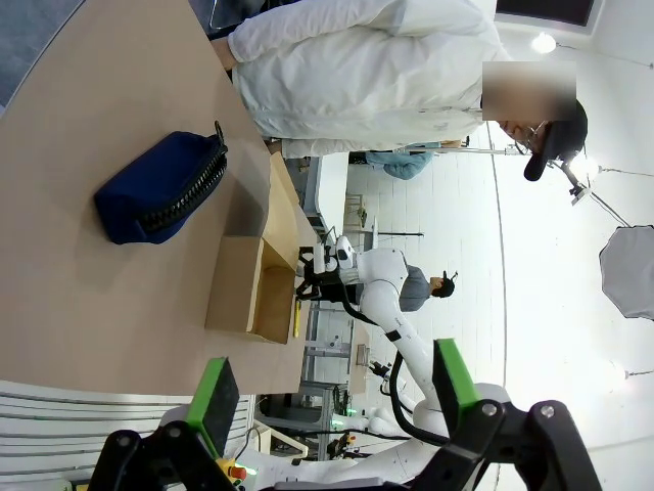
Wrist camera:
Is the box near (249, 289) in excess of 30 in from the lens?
no
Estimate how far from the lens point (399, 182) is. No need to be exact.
513 cm
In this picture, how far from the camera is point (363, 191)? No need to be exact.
521 cm
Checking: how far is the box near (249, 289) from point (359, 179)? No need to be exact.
481 cm
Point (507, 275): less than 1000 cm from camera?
yes
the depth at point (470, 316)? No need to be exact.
424 cm
